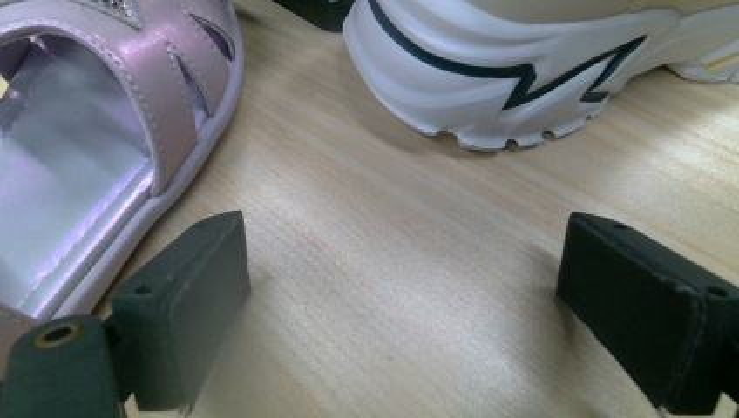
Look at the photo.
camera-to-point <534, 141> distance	0.12m
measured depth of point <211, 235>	0.08m
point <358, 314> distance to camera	0.10m
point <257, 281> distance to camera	0.10m
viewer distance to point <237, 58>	0.13m
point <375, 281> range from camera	0.10m
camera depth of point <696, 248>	0.10m
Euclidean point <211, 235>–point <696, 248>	0.13m
